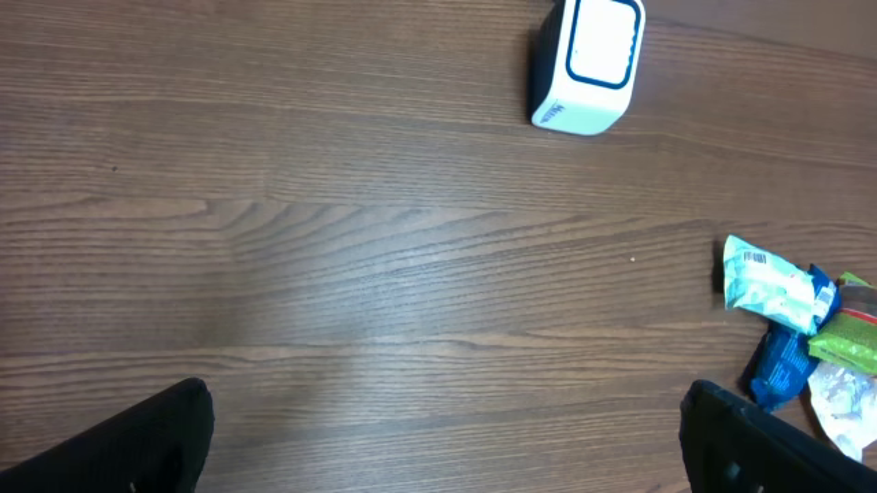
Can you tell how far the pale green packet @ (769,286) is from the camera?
49.2 cm.
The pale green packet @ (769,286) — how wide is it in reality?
6.7 cm.
